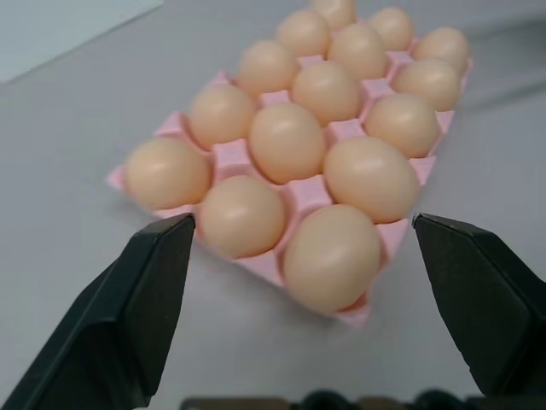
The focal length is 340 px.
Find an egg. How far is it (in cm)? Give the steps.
Position in the image: (333, 255)
Endpoints: (302, 303), (362, 213)
Span in the image = √((362 - 302)² + (303 - 213)²) = 108 px
Actual span ≈ 4.4 cm
Distance = focal length · actual span / span in the image = 340 · 4.4 / 108 = 13.9 cm
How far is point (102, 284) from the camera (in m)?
0.064
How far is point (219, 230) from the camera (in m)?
0.138
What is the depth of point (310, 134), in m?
0.167
